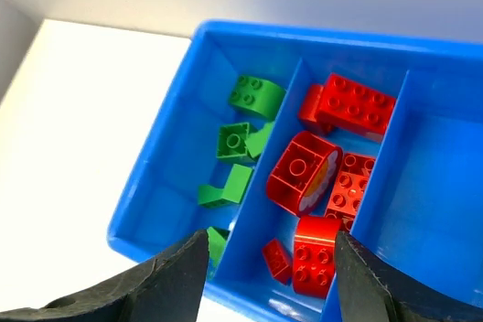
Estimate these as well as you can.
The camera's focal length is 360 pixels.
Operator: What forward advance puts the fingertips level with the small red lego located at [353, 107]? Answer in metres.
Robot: Around 0.143 metres
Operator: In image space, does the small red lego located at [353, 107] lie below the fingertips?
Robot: Nope
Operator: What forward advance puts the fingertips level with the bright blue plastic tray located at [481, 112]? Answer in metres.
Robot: Around 0.131 metres
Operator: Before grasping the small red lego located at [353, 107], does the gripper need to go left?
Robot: Nope
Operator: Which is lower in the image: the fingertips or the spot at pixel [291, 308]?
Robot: The spot at pixel [291, 308]
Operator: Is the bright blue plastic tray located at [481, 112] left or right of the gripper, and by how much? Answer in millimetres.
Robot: 148 millimetres to the right
